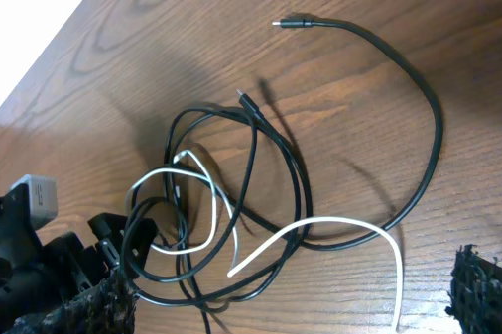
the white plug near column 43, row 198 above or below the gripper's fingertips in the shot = above
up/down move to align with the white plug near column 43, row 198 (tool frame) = down: 7cm
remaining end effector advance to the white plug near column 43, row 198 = 18cm
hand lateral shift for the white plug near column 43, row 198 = left: 22cm
